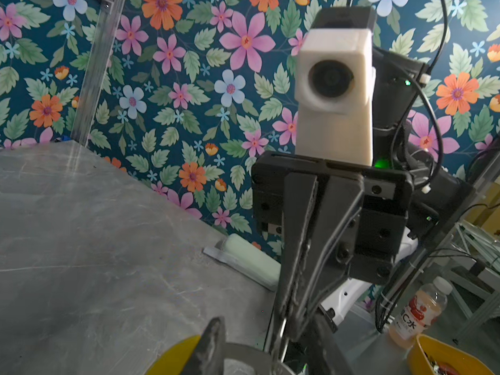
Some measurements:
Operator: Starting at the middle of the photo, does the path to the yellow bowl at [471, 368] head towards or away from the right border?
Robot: towards
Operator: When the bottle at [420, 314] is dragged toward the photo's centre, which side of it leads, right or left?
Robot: left
